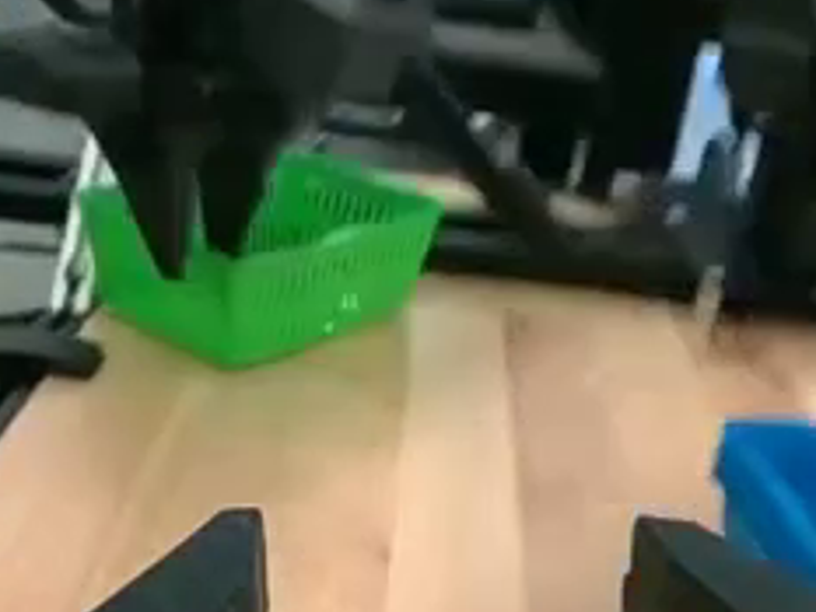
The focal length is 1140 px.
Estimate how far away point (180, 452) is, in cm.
42.6
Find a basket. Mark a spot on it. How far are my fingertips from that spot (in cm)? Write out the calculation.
Where the fingertips would meet: at (462, 552), depth: about 10.9 cm
Basket: at (274, 274), depth: about 47.6 cm
Ahead = object depth - fingertip depth = 47.6 - 10.9 = 36.7 cm
Right of the fingertips: about -4.3 cm
Down from the fingertips: about -5.3 cm
Distance = sqrt(ahead^2 + right^2 + down^2) = sqrt(36.7^2 + (-4.3)^2 + (-5.3)^2) = 37.3 cm
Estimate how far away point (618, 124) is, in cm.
96.2
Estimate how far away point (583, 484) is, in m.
0.43
